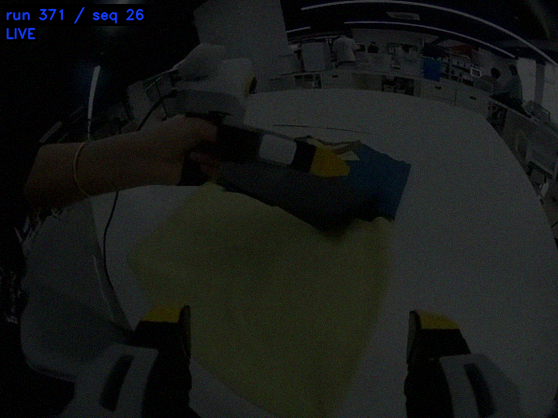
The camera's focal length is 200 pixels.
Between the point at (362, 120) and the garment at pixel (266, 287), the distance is nineteen inches.
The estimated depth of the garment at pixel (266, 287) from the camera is eight inches.
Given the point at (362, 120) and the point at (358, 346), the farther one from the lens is the point at (362, 120).
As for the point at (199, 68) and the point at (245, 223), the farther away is the point at (245, 223).
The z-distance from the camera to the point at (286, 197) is eleven inches.
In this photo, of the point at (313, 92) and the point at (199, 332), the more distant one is the point at (313, 92).
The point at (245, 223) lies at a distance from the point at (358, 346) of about eight inches.
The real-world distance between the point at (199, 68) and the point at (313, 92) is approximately thirty-four inches.
